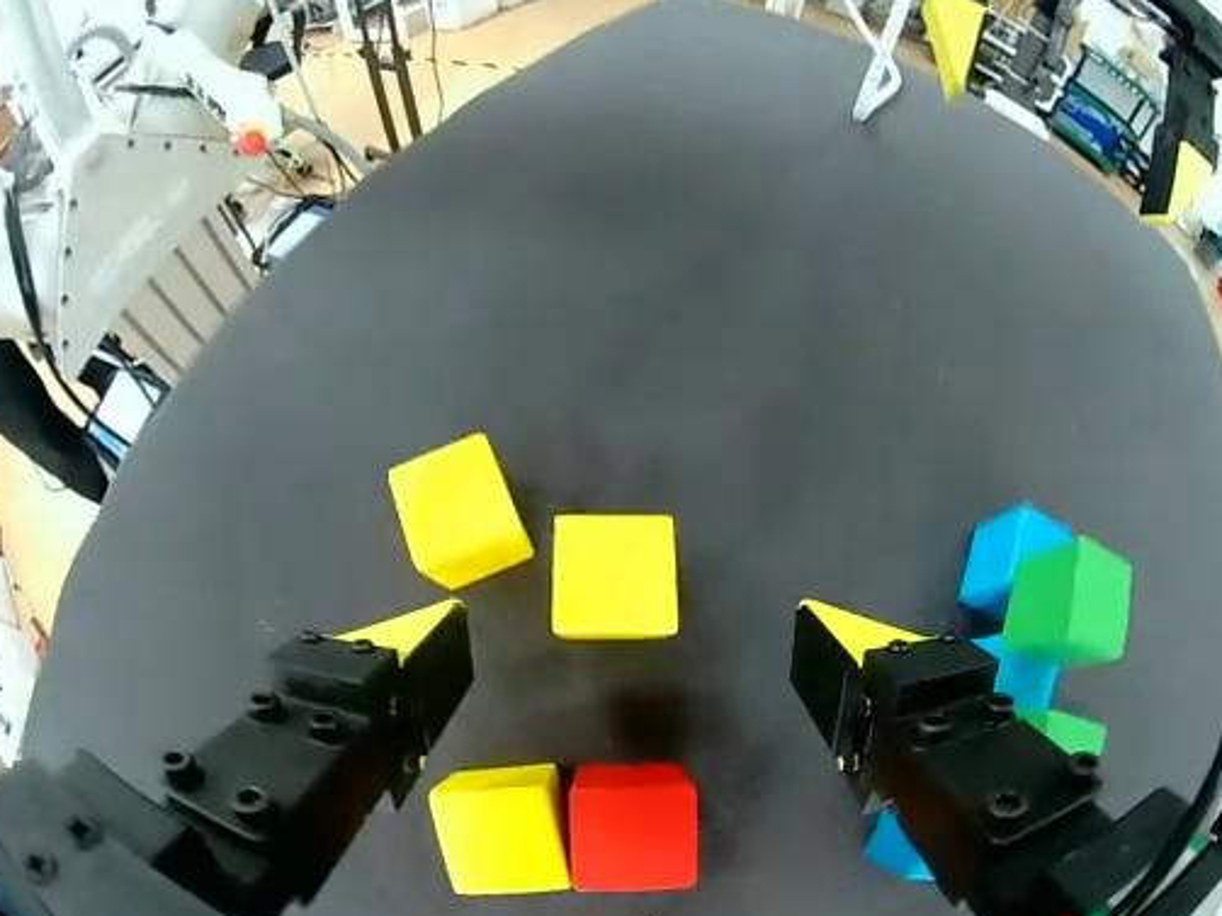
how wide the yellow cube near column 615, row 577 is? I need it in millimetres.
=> 29 mm or so.
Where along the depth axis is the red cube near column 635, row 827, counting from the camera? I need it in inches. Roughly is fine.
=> 4 in, roughly.
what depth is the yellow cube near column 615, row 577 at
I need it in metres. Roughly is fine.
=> It's 0.12 m away.
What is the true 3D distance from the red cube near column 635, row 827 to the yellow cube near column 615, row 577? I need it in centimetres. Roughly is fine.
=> About 6 cm apart.
